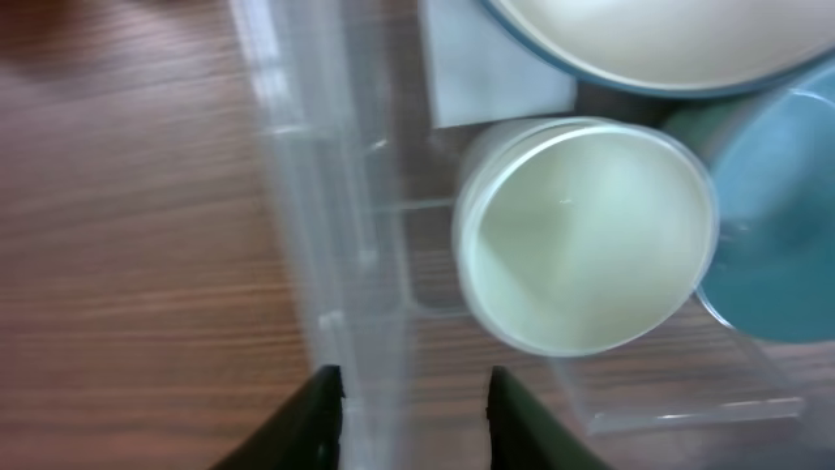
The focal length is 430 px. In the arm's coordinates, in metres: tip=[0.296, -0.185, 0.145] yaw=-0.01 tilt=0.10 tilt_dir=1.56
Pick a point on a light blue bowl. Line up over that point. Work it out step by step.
Light blue bowl: at (763, 180)
Going straight down, the gripper lands at: (417, 200)
Error right in the picture ≈ 0.183 m
Error up in the picture ≈ 0.017 m
Picture right, in the arm's axes = (cos(yaw), sin(yaw)) = (cos(-0.01), sin(-0.01)) = (1.000, -0.010)
Picture up, in the arm's axes = (-sin(yaw), cos(yaw)) = (0.010, 1.000)
Move = error right · picture right + error up · picture up = 0.183 · (1.000, -0.010) + 0.017 · (0.010, 1.000) = (0.183, 0.015) m
Target = tip + move = (0.296, -0.185) + (0.183, 0.015) = (0.479, -0.170) m
Distance to move = √(0.183² + 0.015²) = 0.184 m
Lined up before moving (within 0.02 m)? 0.184 ≥ 0.02, so no
